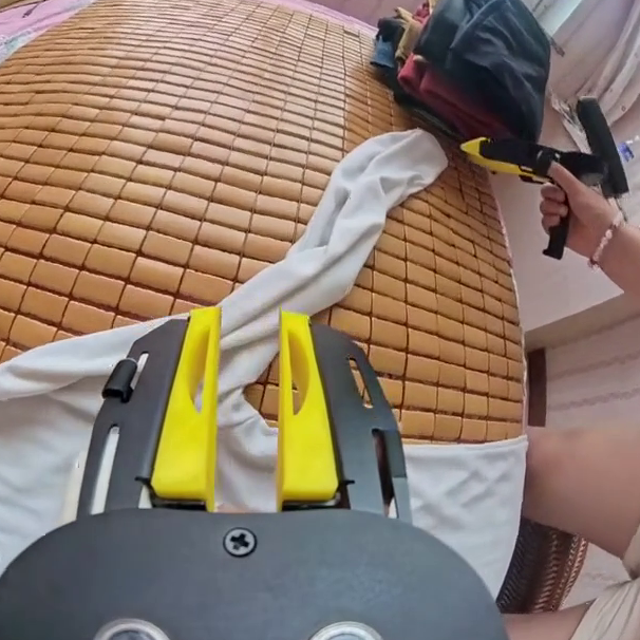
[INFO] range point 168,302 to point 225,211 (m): 0.113
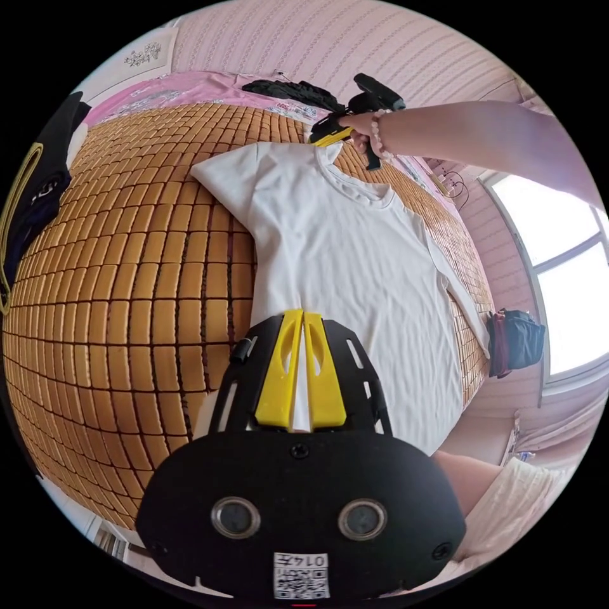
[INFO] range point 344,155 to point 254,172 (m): 0.390
